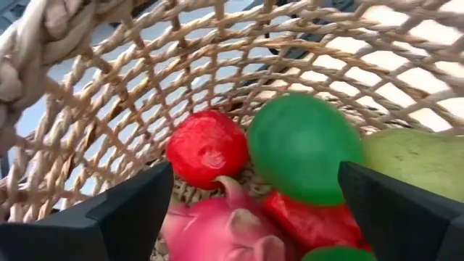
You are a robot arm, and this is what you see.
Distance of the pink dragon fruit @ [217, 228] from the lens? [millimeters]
Approximately 160mm.
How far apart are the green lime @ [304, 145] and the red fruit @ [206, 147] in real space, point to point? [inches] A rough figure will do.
Approximately 4in.
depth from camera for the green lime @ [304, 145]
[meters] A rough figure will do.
Approximately 0.15m.
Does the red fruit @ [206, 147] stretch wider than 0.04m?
Yes.
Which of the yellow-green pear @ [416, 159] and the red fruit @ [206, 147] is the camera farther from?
The red fruit.
